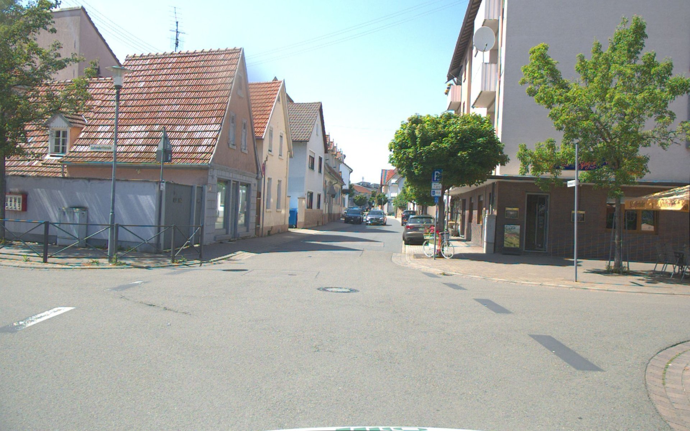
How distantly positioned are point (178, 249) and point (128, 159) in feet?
18.2

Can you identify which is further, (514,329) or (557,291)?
(557,291)

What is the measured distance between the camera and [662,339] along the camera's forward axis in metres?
7.53

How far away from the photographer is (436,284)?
41.9 feet

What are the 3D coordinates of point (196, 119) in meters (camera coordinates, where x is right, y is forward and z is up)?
(-5.95, 22.33, 3.39)

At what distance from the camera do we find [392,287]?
11.5 metres

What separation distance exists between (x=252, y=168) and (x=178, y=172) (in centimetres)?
561

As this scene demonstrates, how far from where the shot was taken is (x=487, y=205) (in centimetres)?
2584

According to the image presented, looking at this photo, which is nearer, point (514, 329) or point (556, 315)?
point (514, 329)

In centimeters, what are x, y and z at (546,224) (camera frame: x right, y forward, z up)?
(771, 2278, -46)

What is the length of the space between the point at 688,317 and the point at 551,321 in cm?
283

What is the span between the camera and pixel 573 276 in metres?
16.3

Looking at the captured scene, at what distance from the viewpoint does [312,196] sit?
4414 cm

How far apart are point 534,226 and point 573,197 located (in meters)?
3.03

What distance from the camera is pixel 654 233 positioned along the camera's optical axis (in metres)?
22.3

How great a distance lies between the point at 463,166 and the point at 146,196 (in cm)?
1030

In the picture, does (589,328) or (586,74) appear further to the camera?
(586,74)

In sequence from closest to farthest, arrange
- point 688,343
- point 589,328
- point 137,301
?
point 688,343, point 589,328, point 137,301

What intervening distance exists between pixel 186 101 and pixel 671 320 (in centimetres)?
1917

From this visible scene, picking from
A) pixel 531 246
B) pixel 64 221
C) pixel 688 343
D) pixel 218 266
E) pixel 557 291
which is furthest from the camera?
pixel 531 246

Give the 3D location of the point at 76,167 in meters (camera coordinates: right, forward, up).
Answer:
(-10.71, 22.70, 1.64)

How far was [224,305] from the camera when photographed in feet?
28.3

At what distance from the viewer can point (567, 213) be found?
73.8 feet
